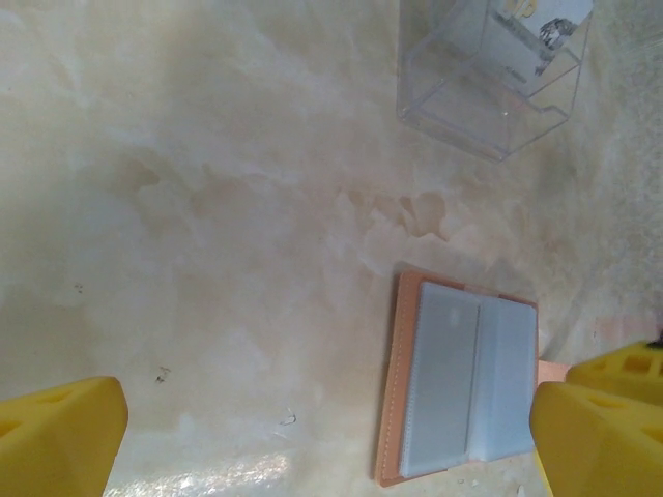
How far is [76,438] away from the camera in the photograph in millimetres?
77

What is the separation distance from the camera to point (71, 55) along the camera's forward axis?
12.1 centimetres

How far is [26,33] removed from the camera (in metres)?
0.115

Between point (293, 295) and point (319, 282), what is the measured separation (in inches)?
0.57

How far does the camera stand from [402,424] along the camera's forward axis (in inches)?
7.75

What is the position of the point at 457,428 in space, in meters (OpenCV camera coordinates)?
(0.073, 0.096, 0.221)

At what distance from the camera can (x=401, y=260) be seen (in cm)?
21.1

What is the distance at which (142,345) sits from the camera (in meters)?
0.131

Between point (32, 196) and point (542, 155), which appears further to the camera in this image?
point (542, 155)

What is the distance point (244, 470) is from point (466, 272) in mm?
167

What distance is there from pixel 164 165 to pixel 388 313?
0.125 m

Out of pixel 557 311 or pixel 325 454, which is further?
pixel 557 311

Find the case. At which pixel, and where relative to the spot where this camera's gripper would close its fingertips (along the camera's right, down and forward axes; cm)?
(492, 71), offset (9.7, -13.9, 14.1)

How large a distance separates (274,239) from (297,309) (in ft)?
0.101

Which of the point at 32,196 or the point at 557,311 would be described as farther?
the point at 557,311

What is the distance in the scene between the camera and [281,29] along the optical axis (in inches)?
6.67

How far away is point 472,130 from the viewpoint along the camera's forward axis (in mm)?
255

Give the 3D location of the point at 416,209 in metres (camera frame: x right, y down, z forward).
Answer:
(0.050, -0.023, 0.221)

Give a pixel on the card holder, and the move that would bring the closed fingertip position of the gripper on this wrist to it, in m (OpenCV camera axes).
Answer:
[461,382], offset (0.075, 0.038, 0.132)
